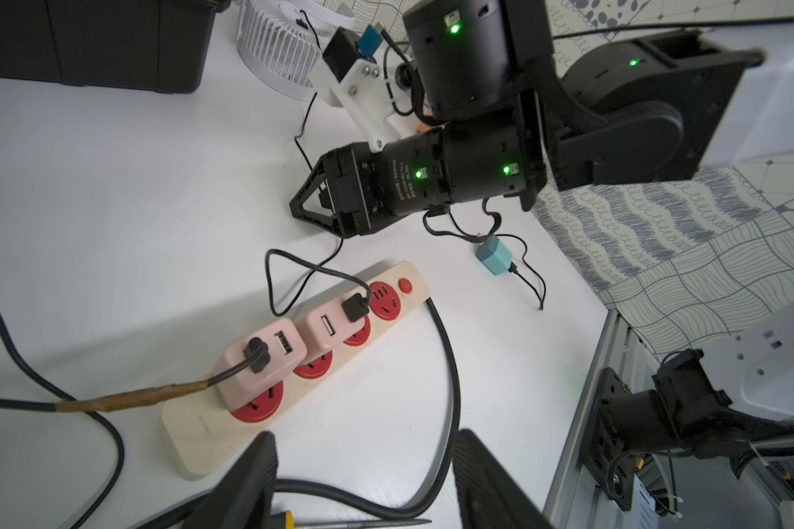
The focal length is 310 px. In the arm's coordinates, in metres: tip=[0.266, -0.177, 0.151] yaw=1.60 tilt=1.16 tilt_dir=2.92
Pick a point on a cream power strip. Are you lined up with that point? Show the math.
Cream power strip: at (206, 431)
Spot straight below the gripper: (259, 482)
Offset right in the picture ≈ -0.039 m
Offset up in the picture ≈ 0.019 m
Picture right, in the arm's axes = (cos(yaw), sin(yaw)) = (cos(1.60), sin(1.60)) = (-0.029, 1.000)
Picture up, in the arm's axes = (-sin(yaw), cos(yaw)) = (-1.000, -0.029)
Move = offset right * picture right + offset up * picture up = -0.039 * (-0.029, 1.000) + 0.019 * (-1.000, -0.029) = (-0.018, -0.040) m
Goal = tip + move = (0.266, -0.177) + (-0.018, -0.040) = (0.248, -0.217) m
Length of the move = sqrt((-0.018)^2 + (-0.040)^2) = 0.044 m
Lined up (within 0.02 m)? 0.044 >= 0.02, so no
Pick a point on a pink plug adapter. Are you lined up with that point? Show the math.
Pink plug adapter: at (326, 327)
Spot straight below the gripper: (259, 482)
Offset right in the picture ≈ 0.009 m
Offset up in the picture ≈ 0.069 m
Picture right, in the arm's axes = (cos(yaw), sin(yaw)) = (cos(1.60), sin(1.60)) = (-0.029, 1.000)
Picture up, in the arm's axes = (-sin(yaw), cos(yaw)) = (-1.000, -0.029)
Move = offset right * picture right + offset up * picture up = 0.009 * (-0.029, 1.000) + 0.069 * (-1.000, -0.029) = (-0.069, 0.007) m
Goal = tip + move = (0.266, -0.177) + (-0.069, 0.007) = (0.197, -0.170) m
Length of the move = sqrt((-0.069)^2 + 0.007^2) = 0.069 m
Lined up (within 0.02 m)? 0.069 >= 0.02, so no
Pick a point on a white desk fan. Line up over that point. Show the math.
White desk fan: at (280, 53)
Spot straight below the gripper: (259, 482)
Offset right in the picture ≈ -0.065 m (measured parallel to the ground, though from here the point appears right of the landing spot)
Offset up in the picture ≈ 0.409 m
Picture right, in the arm's axes = (cos(yaw), sin(yaw)) = (cos(1.60), sin(1.60)) = (-0.029, 1.000)
Picture up, in the arm's axes = (-sin(yaw), cos(yaw)) = (-1.000, -0.029)
Move = offset right * picture right + offset up * picture up = -0.065 * (-0.029, 1.000) + 0.409 * (-1.000, -0.029) = (-0.407, -0.077) m
Goal = tip + move = (0.266, -0.177) + (-0.407, -0.077) = (-0.141, -0.254) m
Length of the move = sqrt((-0.407)^2 + (-0.077)^2) = 0.414 m
Lined up to begin with (within 0.02 m)? 0.414 >= 0.02, so no
